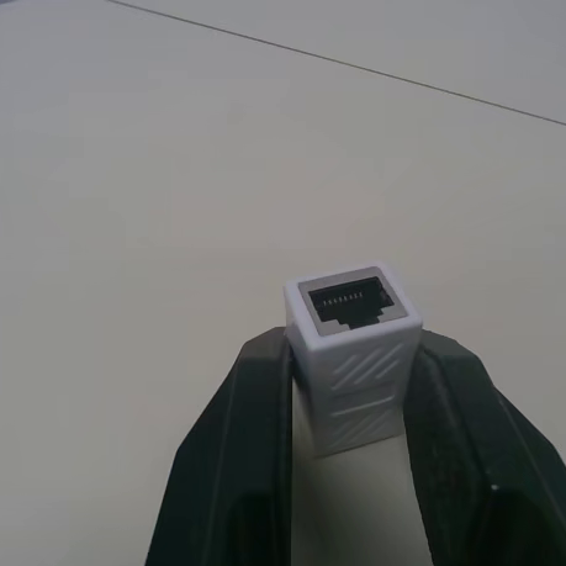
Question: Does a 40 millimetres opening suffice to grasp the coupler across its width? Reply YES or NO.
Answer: YES

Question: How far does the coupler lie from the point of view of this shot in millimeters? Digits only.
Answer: 79

